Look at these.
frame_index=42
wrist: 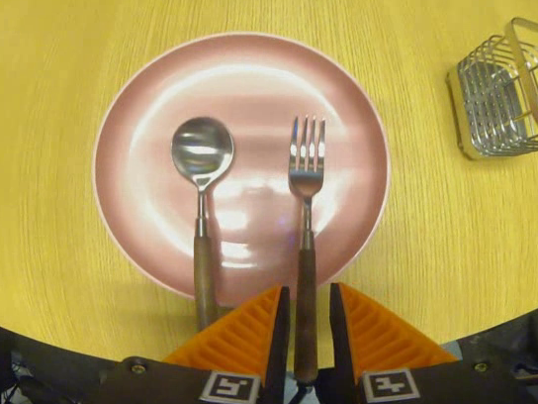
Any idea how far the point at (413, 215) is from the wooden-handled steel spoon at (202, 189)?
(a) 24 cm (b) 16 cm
(b)
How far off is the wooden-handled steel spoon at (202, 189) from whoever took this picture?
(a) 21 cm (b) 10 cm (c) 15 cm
(a)
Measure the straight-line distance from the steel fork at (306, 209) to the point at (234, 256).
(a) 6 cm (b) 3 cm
(a)
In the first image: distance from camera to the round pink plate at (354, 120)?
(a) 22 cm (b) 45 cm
(a)
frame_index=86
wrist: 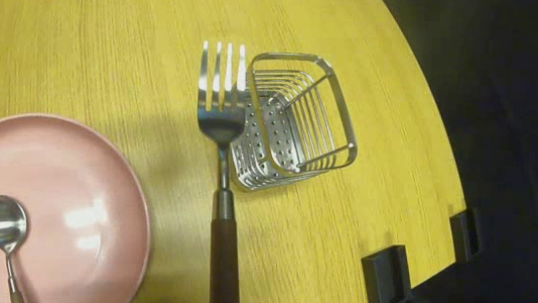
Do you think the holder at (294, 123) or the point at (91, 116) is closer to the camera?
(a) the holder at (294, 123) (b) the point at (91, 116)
(b)
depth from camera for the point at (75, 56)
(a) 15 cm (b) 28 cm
(b)
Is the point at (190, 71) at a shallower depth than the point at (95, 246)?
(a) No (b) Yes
(a)
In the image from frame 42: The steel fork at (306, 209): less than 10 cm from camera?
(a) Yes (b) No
(b)
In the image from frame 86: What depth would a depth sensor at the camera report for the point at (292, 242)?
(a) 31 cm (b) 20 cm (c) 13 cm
(a)
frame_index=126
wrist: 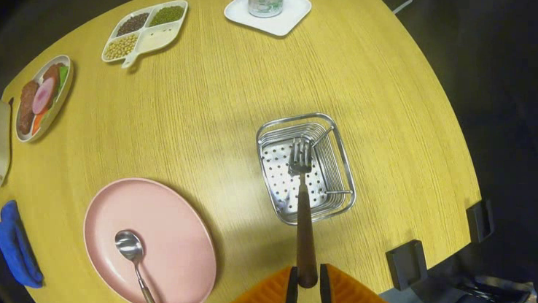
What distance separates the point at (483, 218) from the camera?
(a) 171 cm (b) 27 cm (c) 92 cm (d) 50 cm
(b)
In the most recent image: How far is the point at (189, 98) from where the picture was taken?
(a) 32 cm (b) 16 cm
(a)
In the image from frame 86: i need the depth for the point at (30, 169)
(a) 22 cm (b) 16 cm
(a)
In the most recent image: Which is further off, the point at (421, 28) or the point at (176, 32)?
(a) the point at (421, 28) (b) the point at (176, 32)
(a)
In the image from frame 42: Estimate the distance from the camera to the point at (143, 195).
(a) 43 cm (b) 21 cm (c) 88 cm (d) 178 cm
(b)
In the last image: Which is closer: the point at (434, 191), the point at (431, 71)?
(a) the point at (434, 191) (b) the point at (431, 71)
(a)
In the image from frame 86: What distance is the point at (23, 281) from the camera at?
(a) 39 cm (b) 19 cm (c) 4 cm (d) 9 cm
(b)
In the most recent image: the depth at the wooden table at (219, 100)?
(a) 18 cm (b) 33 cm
(b)
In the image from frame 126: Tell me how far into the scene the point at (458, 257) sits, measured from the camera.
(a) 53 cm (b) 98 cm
(b)
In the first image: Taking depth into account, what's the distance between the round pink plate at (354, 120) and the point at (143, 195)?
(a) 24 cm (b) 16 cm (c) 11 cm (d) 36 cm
(b)
